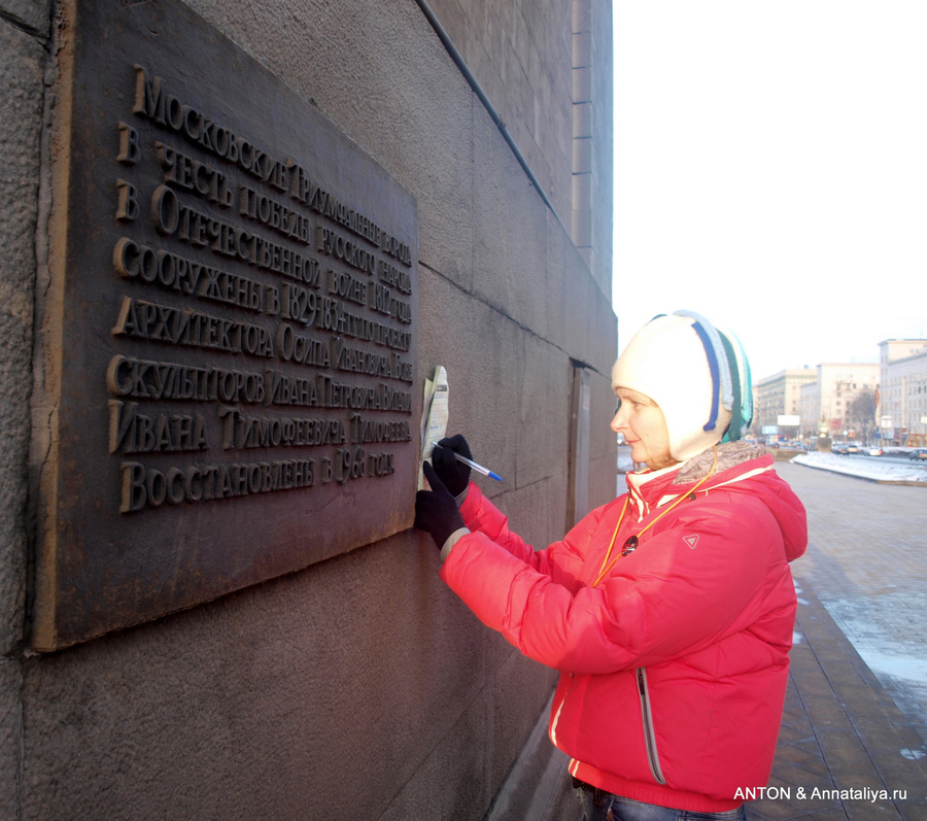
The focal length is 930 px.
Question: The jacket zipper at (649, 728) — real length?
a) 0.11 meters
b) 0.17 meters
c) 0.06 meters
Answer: b

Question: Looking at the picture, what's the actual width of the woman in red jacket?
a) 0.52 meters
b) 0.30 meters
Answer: a

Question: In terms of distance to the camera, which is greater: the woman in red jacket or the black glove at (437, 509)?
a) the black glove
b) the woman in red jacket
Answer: a

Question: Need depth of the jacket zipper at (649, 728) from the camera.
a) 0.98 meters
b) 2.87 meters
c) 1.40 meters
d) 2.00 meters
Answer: c

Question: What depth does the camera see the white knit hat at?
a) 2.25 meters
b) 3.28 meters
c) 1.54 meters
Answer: c

